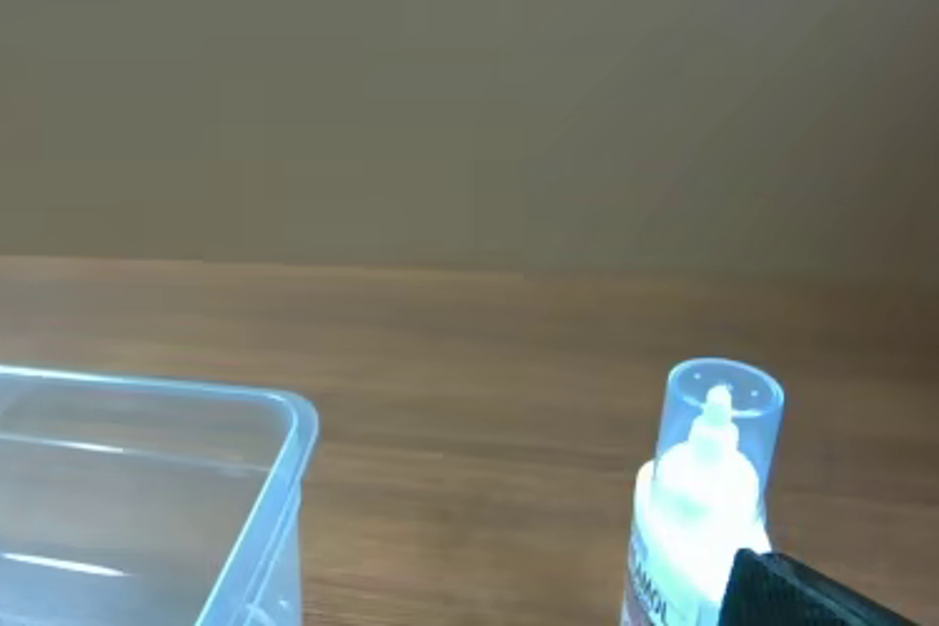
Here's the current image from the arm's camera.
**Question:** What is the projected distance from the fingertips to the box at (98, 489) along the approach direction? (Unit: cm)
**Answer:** 19.9 centimeters

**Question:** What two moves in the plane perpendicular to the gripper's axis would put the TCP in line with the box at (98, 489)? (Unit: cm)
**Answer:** 10.8 centimeters to the left, 14.5 centimeters down

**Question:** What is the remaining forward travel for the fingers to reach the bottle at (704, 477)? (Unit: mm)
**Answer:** 110 millimeters

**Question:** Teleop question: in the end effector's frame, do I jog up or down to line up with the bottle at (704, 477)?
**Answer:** down

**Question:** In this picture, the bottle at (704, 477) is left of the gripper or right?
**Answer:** right

